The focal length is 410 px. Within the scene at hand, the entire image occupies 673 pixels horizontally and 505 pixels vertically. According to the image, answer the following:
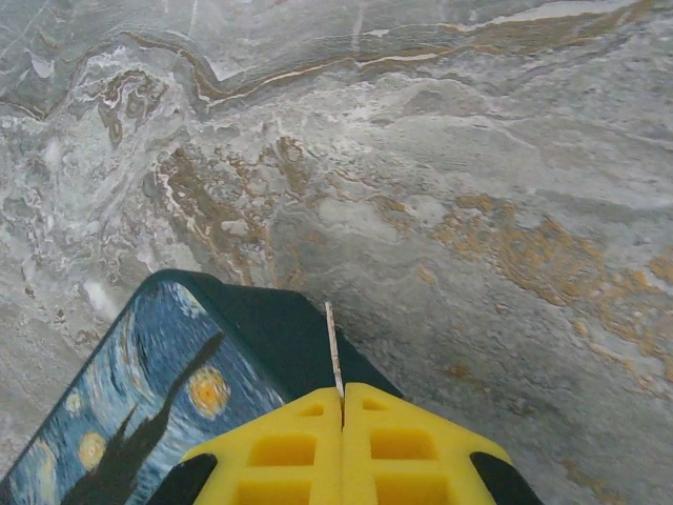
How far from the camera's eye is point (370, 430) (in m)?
0.07

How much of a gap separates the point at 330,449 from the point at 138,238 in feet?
0.66

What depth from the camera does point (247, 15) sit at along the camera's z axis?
222mm

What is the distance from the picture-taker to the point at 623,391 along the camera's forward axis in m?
0.14

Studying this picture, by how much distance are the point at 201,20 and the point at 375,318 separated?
197mm

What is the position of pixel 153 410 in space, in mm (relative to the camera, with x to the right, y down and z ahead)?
(-53, 45, 117)

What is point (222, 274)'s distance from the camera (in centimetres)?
20.4

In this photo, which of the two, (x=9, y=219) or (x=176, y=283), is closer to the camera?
(x=176, y=283)

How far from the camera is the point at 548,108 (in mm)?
158

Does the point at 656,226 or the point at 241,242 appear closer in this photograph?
the point at 656,226

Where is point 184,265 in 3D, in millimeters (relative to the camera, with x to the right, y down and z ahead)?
(-80, 7, 214)

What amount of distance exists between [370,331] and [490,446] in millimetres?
108

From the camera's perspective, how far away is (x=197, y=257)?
21.1 cm

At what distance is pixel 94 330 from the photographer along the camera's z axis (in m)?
0.23

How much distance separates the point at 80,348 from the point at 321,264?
0.16m

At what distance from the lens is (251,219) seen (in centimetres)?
20.2
